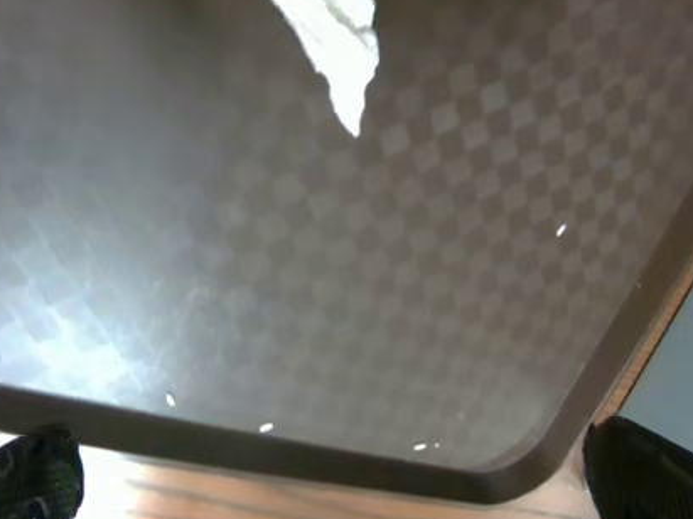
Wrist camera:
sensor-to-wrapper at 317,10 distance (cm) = 18.9
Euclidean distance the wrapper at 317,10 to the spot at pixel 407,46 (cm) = 4.8
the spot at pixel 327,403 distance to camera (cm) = 27.4
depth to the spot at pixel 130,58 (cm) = 19.1
